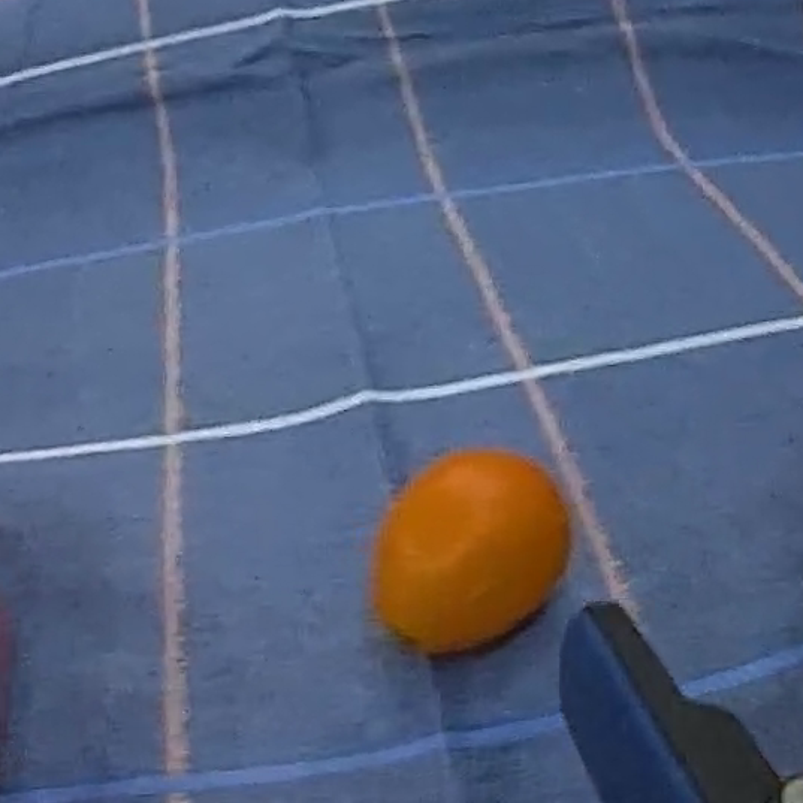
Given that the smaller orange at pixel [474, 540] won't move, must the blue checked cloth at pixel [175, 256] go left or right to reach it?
right

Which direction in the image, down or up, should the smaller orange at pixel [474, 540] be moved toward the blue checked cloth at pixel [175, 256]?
up

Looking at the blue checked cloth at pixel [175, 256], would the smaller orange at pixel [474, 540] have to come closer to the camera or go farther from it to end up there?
farther

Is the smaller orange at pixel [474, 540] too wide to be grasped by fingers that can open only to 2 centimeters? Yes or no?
yes

